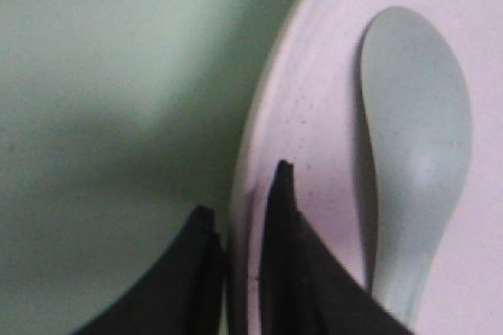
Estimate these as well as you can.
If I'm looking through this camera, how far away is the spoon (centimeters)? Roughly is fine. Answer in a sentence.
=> From the viewpoint of this photo, the spoon is 17 centimeters away.
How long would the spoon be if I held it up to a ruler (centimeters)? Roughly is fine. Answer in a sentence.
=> A ruler laid along the spoon would read about 8 centimeters.
